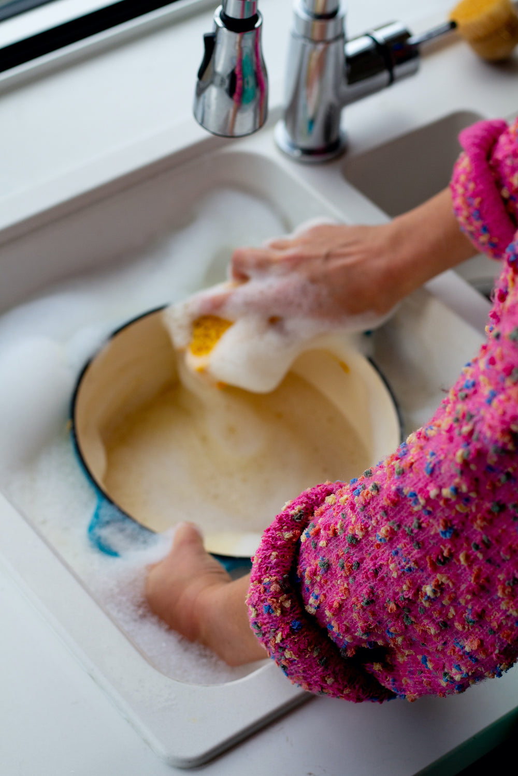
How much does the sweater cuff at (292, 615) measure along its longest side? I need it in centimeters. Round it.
11
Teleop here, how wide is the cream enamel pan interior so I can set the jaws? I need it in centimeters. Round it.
27
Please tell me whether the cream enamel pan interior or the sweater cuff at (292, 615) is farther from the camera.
cream enamel pan interior
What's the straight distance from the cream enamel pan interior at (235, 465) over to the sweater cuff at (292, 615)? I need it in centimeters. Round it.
28
